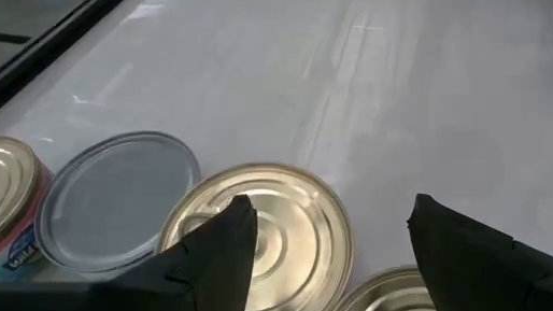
[request] Which side of the silver-grey round tin lid seen at (116, 189) do I nudge, left or right, so it ends up farther from the middle of the image?
[reply] Right.
[request] Would a gripper entering from the left border of the photo reach the silver-grey round tin lid seen at (116, 189) sooner than one entering from the right border?
[reply] Yes.
